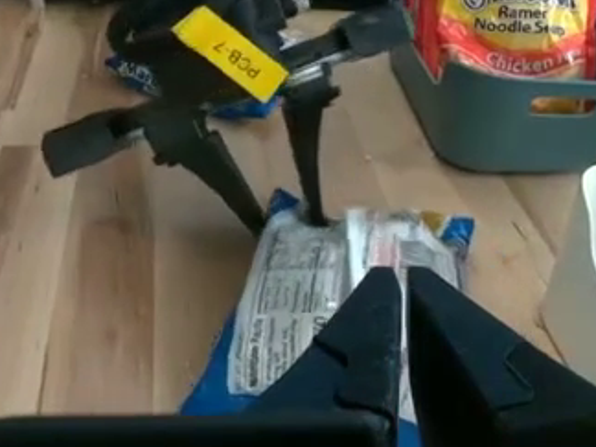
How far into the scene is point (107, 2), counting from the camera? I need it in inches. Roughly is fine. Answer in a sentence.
Point (107, 2) is at a depth of 21 in.
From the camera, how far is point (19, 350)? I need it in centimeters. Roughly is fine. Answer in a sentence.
Relative to the camera, point (19, 350) sits at a depth of 27 cm.
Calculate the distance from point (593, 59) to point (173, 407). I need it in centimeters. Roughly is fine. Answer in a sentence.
In the real scene, point (593, 59) and point (173, 407) are separated by 36 cm, point to point.
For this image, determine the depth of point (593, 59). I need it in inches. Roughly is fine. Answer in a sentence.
From the viewpoint of this photo, point (593, 59) is 16 in away.
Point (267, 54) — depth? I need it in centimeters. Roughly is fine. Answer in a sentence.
Seen from the camera, point (267, 54) lies at a depth of 23 cm.
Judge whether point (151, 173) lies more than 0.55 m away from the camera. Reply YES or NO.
NO
